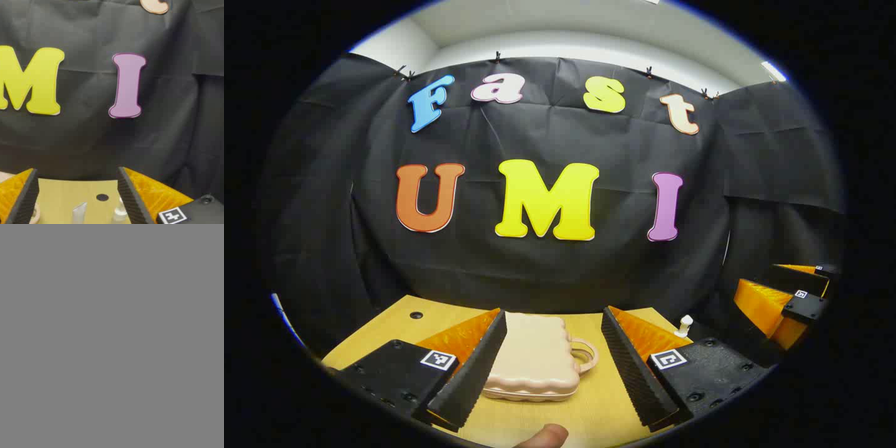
does pixel (73, 12) sit closer to the lens than the small tube located at (78, 218) does
(Y/N)
Answer: N
I'm trying to figure out if pixel (210, 173) or pixel (46, 76) is closer to the camera. Which?
Answer: pixel (46, 76)
Of the two, pixel (201, 146) and pixel (34, 20), which is closest to the camera?
Answer: pixel (34, 20)
Please report the distance between the lens and pixel (22, 109). (Unit: centimetres) Roughly is fine.
Answer: 82 cm
Please report the distance between the lens and pixel (59, 18). (Unit: centimetres) Roughly is fine.
Answer: 81 cm
